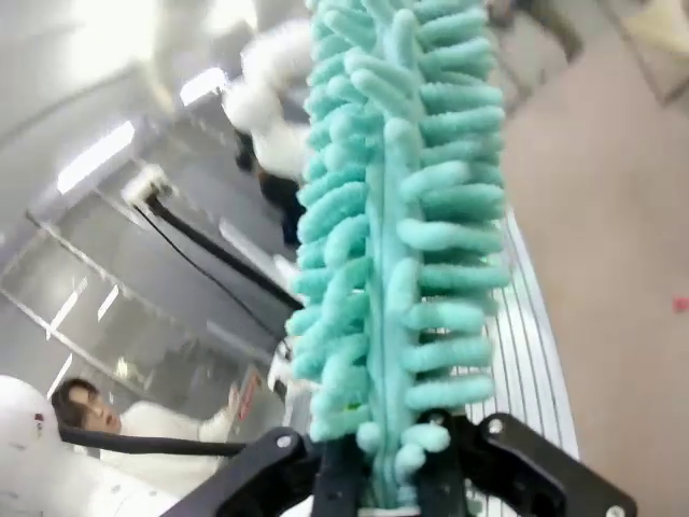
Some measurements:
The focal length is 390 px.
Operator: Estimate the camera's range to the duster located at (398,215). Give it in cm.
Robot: 9.6 cm
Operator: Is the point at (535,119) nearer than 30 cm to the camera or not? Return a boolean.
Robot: false
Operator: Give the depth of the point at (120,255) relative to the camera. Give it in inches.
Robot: 110.8 in
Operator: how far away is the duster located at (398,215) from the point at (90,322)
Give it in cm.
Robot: 294.5 cm
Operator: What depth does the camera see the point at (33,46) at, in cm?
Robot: 143.2 cm
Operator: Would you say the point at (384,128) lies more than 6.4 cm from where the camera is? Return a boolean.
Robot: true
